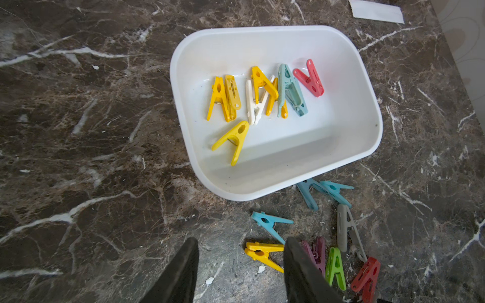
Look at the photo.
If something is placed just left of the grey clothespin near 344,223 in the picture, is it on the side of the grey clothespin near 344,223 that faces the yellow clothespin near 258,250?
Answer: yes
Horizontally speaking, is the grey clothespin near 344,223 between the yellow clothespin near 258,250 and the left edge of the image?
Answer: no
